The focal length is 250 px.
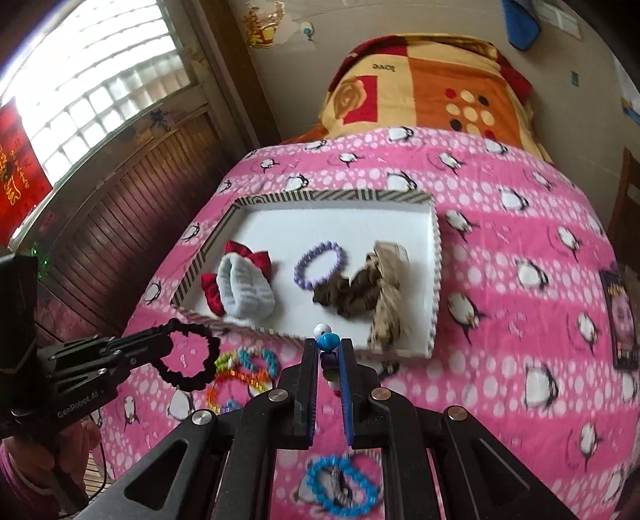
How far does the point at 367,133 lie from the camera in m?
0.43

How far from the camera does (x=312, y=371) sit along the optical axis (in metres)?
0.09

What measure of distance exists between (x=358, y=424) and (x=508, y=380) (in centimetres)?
21.1

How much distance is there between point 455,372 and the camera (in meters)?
0.20

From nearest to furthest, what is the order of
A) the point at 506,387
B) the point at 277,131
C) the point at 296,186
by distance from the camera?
the point at 506,387
the point at 296,186
the point at 277,131

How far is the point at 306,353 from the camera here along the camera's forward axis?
0.11 m

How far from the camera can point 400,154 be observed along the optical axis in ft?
1.27

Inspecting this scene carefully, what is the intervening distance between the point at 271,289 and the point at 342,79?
582mm

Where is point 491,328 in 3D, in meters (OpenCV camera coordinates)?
(0.179, 0.047, 0.214)

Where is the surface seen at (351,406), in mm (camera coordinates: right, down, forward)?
(10, 40, 74)

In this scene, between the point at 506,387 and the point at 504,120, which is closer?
the point at 506,387

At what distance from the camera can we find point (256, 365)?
25.5cm

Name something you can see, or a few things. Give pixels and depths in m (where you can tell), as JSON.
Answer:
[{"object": "purple bead bracelet", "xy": [320, 264]}, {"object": "bedspread", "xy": [520, 320], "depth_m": 0.206}, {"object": "wooden wall panel", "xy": [120, 216], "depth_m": 0.401}, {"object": "black scrunchie", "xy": [188, 356], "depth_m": 0.283}, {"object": "multicoloured bead bracelet", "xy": [328, 352]}, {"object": "blue bead ring", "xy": [340, 488]}]

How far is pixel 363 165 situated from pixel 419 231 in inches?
7.10

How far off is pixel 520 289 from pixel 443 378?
149 millimetres

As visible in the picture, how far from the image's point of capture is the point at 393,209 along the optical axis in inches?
13.31

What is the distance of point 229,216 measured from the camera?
1.288 feet

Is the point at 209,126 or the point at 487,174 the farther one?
the point at 209,126
